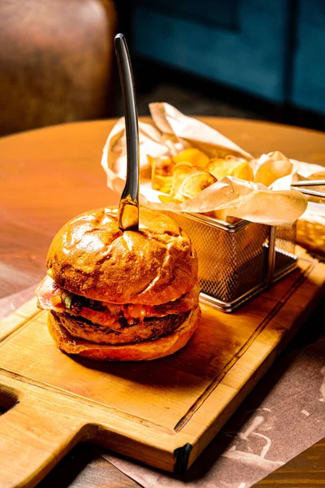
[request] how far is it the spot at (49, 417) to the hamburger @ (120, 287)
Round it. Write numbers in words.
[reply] four inches
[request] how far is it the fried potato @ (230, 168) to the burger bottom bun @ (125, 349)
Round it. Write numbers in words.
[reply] eight inches
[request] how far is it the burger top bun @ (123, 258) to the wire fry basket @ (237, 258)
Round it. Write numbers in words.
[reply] five inches
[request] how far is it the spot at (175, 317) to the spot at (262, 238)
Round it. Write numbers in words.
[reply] six inches
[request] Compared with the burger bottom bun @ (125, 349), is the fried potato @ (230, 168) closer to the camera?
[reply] no
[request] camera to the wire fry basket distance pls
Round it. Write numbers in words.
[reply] thirty-two inches
